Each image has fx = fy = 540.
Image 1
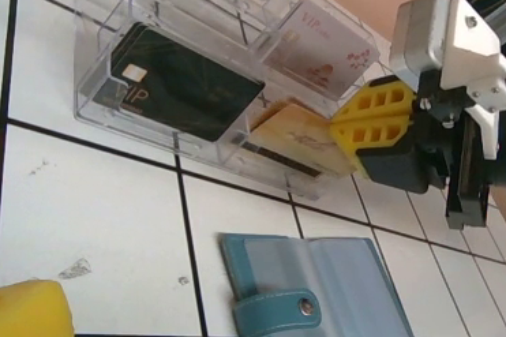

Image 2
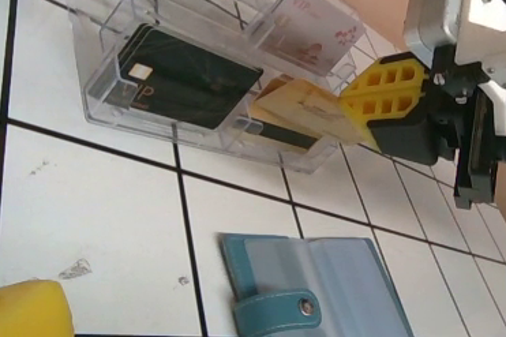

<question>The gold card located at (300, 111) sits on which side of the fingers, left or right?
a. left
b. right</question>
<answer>a</answer>
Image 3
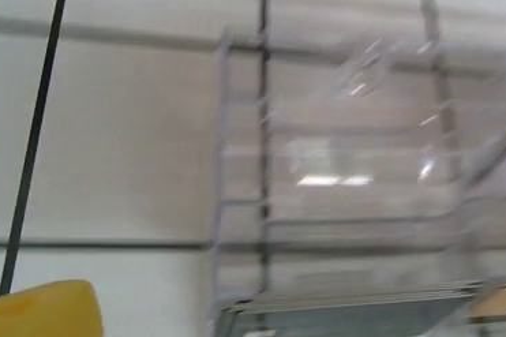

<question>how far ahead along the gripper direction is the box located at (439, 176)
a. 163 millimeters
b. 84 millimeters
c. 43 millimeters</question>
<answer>a</answer>
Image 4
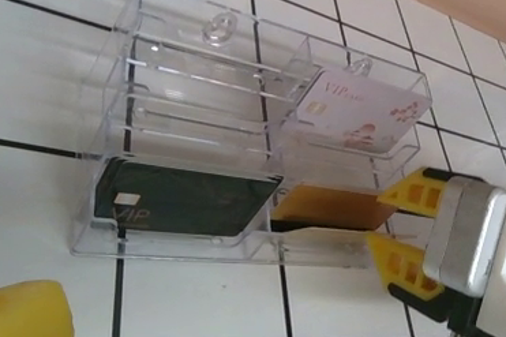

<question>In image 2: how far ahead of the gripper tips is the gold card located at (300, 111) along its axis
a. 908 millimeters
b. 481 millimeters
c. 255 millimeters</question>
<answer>c</answer>
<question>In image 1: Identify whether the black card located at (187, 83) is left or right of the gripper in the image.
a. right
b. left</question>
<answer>b</answer>
